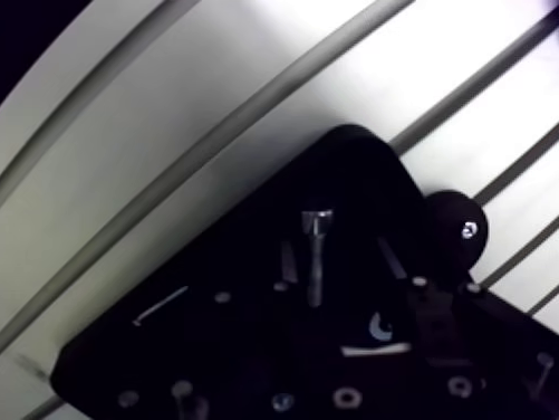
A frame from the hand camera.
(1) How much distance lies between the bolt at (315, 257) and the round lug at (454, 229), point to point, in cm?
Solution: 6.6 cm.
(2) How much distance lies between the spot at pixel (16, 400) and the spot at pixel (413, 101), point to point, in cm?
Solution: 27.7 cm.
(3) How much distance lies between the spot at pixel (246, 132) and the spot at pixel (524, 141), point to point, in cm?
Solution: 13.2 cm.
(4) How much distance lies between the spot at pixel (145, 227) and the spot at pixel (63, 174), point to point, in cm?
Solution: 4.2 cm.
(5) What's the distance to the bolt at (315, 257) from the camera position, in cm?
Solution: 17.3 cm.
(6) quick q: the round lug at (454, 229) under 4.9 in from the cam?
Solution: No.
